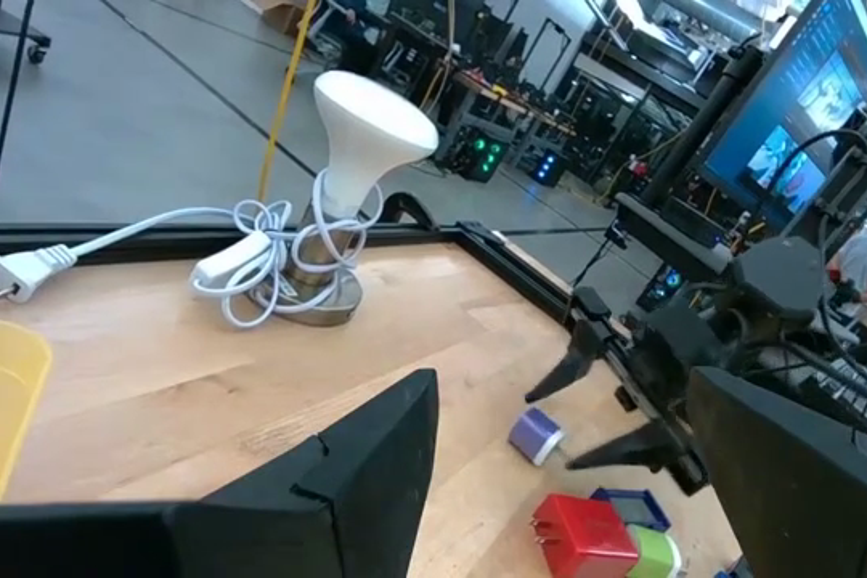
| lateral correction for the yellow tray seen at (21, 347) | left |
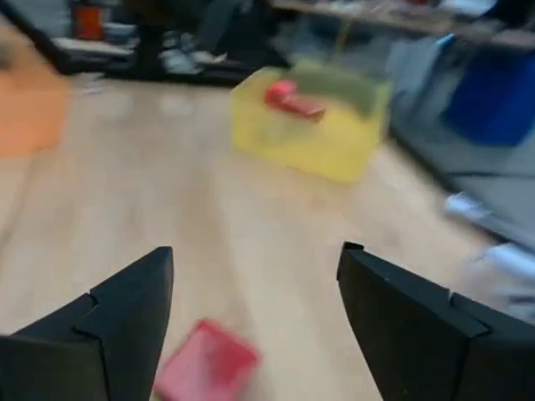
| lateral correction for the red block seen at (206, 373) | left |
